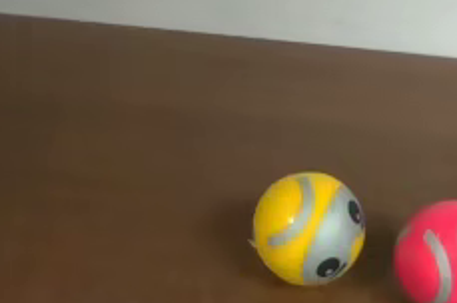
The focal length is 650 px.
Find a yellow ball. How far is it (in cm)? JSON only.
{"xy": [310, 218], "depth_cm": 32.1}
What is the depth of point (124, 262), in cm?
36.0
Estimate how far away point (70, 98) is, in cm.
52.4
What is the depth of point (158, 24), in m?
0.666
